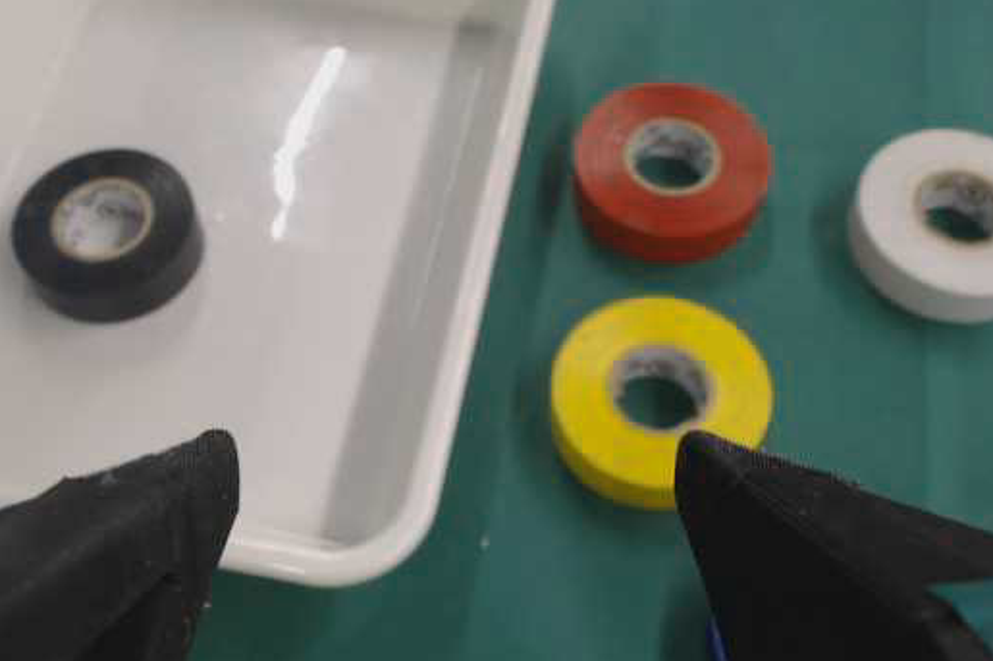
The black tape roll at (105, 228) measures 6 centimetres across.
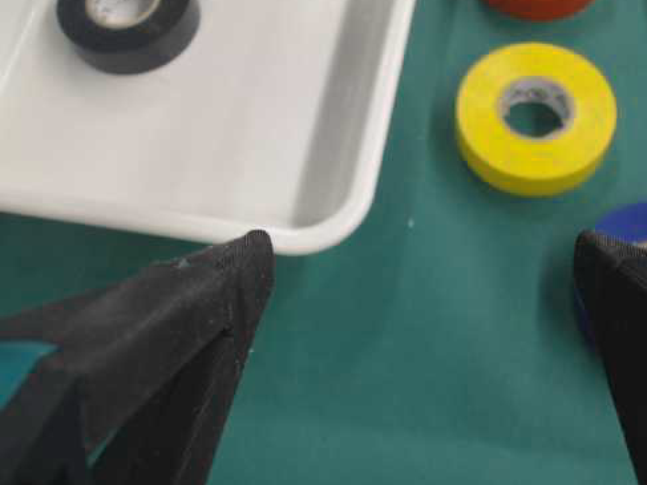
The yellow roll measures 7 centimetres across.
